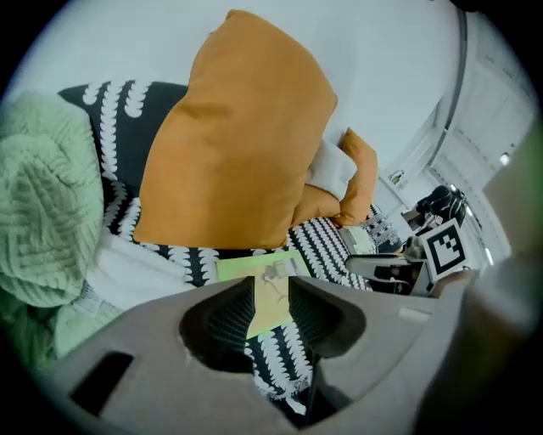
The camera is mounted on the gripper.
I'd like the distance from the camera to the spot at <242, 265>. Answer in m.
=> 0.274 m
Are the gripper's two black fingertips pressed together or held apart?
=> The two black fingertips are held apart.
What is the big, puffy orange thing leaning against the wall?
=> A pillow
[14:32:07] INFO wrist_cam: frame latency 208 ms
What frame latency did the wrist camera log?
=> The wrist camera logged a frame latency of 208 ms.
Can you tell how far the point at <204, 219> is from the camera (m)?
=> 0.205 m
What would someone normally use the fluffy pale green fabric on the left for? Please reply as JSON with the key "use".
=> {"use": "keeping warm or snuggling up"}
